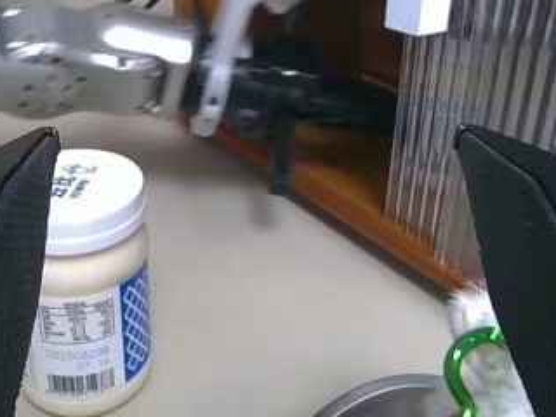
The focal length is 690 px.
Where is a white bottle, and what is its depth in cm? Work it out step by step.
Location: (91, 341)
Edges: (81, 416), (119, 155)
Span in the image = sqrt((119 - 81)**2 + (416 - 155)**2) = 264 px
Real span ~ 10.5 cm
Depth = focal length * real span / span in the image = 690 * 10.5 / 264 = 27.4 cm
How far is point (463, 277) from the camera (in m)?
0.324
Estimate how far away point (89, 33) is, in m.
0.342
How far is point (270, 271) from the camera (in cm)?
36.1
